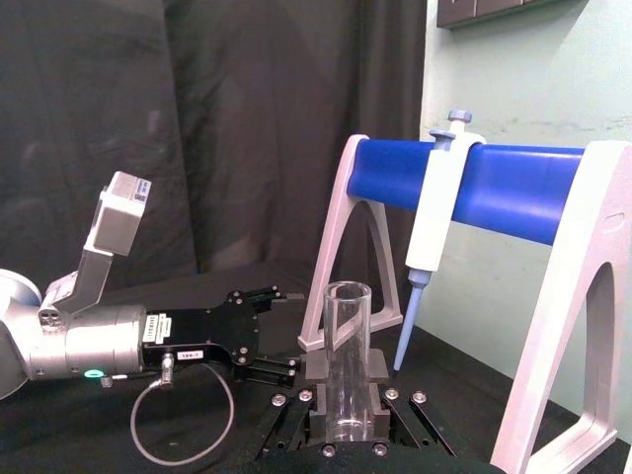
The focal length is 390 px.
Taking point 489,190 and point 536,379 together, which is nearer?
point 536,379

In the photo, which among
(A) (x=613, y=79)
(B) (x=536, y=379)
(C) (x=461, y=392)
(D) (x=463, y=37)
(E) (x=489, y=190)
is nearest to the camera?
(B) (x=536, y=379)

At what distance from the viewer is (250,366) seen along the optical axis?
1.074 ft

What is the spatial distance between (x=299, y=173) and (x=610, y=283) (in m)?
0.611

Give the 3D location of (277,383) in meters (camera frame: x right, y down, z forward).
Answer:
(-0.032, 0.126, 0.335)

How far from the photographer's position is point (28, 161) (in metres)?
0.591

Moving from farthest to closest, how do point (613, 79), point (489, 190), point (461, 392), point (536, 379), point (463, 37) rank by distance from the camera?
point (463, 37) → point (613, 79) → point (461, 392) → point (489, 190) → point (536, 379)

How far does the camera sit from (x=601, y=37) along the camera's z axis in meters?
0.570

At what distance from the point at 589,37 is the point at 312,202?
54.4cm

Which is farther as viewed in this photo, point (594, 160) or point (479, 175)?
point (479, 175)

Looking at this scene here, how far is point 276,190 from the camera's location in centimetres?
81.1

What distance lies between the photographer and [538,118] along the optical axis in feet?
2.180

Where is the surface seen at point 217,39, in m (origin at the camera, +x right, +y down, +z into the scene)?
(-0.171, -0.346, 0.676)

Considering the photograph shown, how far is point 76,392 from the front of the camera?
0.436m

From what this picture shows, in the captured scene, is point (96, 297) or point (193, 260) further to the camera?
point (193, 260)

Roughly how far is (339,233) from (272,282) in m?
0.290

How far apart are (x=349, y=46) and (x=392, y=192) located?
0.487m

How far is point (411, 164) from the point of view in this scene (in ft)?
1.295

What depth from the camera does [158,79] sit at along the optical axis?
0.637m

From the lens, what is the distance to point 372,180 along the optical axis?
44.3 cm

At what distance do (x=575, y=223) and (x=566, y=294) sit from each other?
4.7 centimetres

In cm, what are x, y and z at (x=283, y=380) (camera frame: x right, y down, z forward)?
(-2.7, 12.3, 33.4)

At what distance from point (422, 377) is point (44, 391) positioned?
43.8 centimetres
